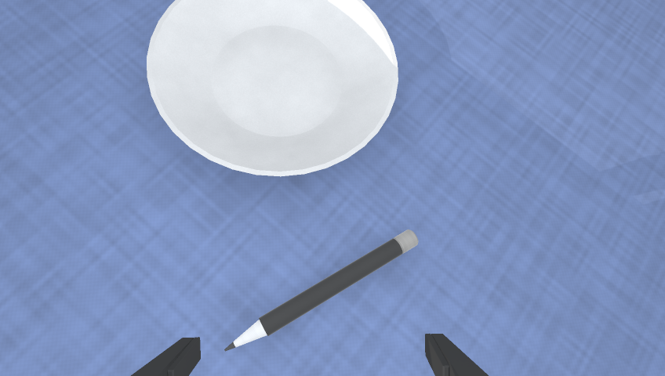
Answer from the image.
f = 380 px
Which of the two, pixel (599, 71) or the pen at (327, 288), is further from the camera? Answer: pixel (599, 71)
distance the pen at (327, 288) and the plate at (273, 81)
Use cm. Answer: 14.1 cm
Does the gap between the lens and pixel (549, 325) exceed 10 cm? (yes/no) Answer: yes
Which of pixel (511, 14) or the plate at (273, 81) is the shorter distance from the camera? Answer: the plate at (273, 81)
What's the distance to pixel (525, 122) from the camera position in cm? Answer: 28.0 cm
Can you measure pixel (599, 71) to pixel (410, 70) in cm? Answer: 15.6 cm
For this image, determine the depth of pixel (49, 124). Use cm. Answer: 23.5 cm
